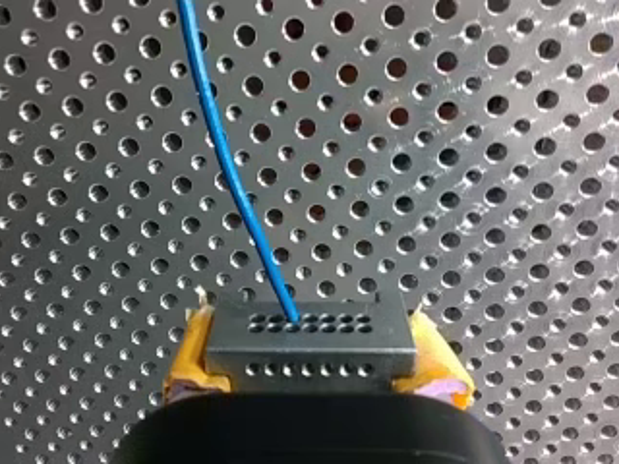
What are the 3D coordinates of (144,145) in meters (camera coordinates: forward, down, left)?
(0.262, -0.039, 0.074)

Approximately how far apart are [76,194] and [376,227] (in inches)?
5.55

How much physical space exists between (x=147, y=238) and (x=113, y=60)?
0.269ft

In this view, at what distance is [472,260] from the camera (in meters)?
0.278

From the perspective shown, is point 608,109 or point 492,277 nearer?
point 608,109

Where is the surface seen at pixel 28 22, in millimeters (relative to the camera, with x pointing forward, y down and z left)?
(243, -87, 117)

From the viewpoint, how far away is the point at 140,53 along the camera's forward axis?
24.6cm

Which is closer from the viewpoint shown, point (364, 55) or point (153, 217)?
point (364, 55)

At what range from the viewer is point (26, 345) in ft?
1.021

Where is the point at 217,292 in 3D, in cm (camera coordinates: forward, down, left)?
(29.0, 3.1, 4.6)

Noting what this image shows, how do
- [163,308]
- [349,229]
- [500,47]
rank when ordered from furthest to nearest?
[163,308]
[349,229]
[500,47]

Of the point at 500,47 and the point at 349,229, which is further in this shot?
the point at 349,229

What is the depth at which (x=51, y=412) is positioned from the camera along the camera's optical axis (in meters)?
0.327

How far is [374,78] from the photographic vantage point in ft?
0.803

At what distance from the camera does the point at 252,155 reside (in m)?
0.261

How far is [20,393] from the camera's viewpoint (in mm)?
323

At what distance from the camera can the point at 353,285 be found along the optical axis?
28.4cm

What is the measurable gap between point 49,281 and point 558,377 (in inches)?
10.38

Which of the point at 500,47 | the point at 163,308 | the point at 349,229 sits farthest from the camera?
the point at 163,308

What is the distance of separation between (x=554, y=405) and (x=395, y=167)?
6.15 inches

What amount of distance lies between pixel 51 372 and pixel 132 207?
4.46 inches

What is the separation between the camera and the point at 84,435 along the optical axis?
0.333 m

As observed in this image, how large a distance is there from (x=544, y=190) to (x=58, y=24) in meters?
0.220
